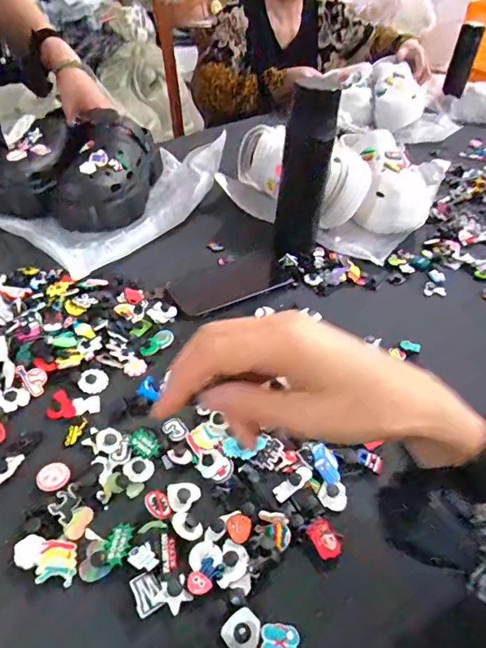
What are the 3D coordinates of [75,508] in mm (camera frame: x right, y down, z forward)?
(-138, 151, 375)

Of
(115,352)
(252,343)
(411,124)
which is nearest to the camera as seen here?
(252,343)

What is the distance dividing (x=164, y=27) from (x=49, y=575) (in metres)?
1.737

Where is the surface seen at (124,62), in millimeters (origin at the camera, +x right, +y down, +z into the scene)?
(-651, -1437, 2519)

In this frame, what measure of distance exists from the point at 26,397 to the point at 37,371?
1.17 inches

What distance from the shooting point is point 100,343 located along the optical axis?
50.8 cm

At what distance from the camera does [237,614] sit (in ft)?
1.056

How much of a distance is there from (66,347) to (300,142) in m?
0.391

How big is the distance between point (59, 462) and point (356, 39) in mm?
1383

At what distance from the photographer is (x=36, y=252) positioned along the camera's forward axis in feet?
2.089

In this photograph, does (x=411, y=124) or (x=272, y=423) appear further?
(x=411, y=124)

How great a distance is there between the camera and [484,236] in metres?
0.761

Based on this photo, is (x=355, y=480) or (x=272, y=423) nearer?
(x=272, y=423)

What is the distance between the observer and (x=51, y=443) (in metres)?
0.422

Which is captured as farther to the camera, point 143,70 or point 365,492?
point 143,70

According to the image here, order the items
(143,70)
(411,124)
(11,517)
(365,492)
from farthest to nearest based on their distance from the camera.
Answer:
1. (143,70)
2. (411,124)
3. (365,492)
4. (11,517)

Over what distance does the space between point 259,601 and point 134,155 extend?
25.13 inches

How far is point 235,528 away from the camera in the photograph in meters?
0.369

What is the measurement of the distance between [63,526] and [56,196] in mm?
489

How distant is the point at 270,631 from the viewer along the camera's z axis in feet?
1.045

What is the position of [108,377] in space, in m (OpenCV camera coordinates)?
(-0.142, 0.057, 0.483)

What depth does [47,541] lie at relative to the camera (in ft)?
1.155

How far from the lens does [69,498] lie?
14.97 inches
